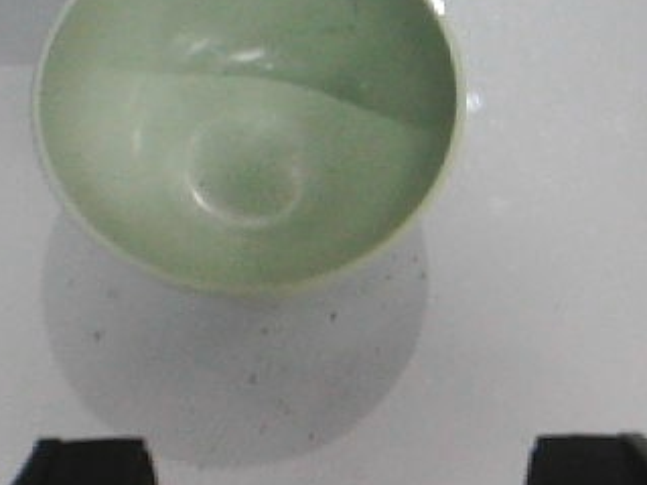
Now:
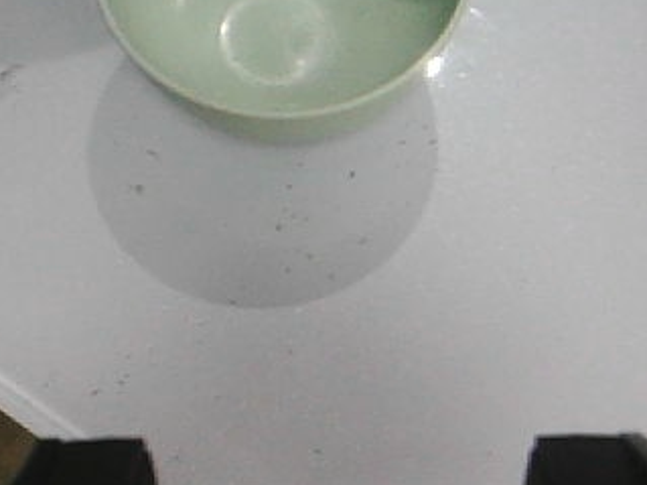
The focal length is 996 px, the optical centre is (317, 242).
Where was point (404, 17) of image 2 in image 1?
[391, 138]
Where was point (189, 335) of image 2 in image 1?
out of view
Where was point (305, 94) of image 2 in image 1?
[280, 222]
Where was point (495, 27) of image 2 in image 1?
[491, 138]
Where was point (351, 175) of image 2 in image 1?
[332, 316]
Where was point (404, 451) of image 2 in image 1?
out of view
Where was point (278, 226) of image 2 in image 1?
[252, 377]
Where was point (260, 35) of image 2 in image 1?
[230, 156]
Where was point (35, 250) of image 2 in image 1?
out of view
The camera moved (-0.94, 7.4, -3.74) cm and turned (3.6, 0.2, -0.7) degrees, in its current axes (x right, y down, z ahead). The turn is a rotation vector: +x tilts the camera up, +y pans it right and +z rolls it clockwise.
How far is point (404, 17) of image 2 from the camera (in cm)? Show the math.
In image 1: (391, 138)
Lens distortion: small
With the camera's turn undone = (391, 138) rotated by (-3.6, -0.2, 0.7) degrees = (388, 202)
Disparity in y = 202 - 17 = 185 px
Pixels from centre = 202 - 242 = -40 px
Depth = (focal length · move down - pixels from centre · move ahead) / disparity = (996 · 7.4 - (-40) · (-3.74)) / 185 = (7370.4 - 149.6) / 185 = 7220.8 / 185 = 39.0 cm
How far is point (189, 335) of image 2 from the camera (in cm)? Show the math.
In image 1: out of view, so can't triangulate
Estimated depth ≈ 36.1 cm
